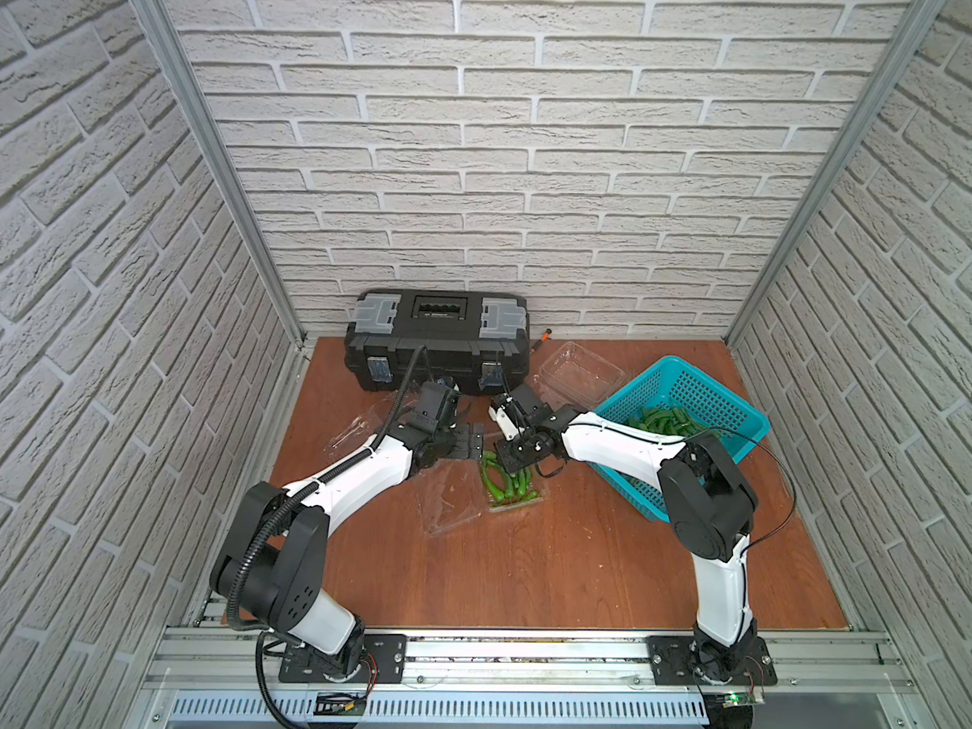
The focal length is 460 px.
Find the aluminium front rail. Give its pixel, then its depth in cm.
(437, 661), 76.7 cm
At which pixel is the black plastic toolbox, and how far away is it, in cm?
(397, 337), 98.8 cm
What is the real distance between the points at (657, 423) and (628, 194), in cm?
50.7
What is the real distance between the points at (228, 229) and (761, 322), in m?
1.264
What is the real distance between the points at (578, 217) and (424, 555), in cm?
78.0
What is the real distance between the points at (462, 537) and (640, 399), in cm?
50.7
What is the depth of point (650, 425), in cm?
102.0
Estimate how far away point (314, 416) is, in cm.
108.0
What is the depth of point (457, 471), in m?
0.953
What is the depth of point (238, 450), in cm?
99.8
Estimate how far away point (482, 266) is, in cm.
110.8
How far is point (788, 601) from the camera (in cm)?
82.3
